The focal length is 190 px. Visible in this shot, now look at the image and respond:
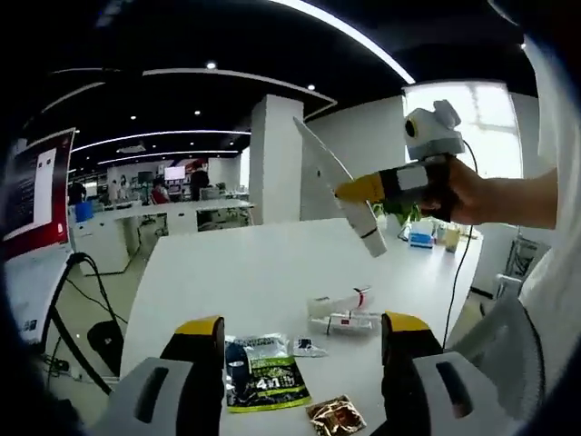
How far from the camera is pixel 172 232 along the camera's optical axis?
1.945m

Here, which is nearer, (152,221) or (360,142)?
(360,142)

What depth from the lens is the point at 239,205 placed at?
2.519 meters

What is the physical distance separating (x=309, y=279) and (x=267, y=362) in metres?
0.325

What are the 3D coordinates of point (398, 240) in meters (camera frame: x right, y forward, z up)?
(0.574, 1.007, -0.060)

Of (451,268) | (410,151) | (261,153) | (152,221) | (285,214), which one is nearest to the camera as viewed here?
(410,151)

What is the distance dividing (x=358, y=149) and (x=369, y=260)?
268.2 centimetres

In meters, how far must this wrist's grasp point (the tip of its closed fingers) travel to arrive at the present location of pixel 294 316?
0.294

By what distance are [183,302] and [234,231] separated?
0.738m

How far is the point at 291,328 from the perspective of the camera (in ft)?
1.135

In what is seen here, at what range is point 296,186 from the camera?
3.142 meters

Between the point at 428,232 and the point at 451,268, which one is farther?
the point at 428,232

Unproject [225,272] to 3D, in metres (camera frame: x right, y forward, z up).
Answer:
(-0.237, 0.569, -0.134)

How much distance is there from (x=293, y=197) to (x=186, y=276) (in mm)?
2752

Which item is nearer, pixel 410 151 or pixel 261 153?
pixel 410 151

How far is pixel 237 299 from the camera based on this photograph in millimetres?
432

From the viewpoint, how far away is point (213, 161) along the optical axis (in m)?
5.132

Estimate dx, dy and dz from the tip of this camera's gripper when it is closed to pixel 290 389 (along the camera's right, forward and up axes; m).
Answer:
(-0.012, 0.079, -0.176)

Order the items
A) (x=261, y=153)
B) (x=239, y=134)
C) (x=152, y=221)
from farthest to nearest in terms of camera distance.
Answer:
1. (x=239, y=134)
2. (x=152, y=221)
3. (x=261, y=153)

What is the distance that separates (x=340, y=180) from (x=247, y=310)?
0.347m

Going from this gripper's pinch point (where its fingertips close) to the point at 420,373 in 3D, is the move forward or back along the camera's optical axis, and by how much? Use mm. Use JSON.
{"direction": "back", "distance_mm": 80}

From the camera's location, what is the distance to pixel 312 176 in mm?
3687

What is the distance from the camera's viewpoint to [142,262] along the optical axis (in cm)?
205.5

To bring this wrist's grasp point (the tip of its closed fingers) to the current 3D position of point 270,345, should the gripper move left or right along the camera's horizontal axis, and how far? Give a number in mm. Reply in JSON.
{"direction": "left", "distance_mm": 50}

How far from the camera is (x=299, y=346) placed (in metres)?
0.295

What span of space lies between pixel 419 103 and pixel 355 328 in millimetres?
2988

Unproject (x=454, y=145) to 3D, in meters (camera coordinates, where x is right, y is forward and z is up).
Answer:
(0.183, 0.156, 0.100)
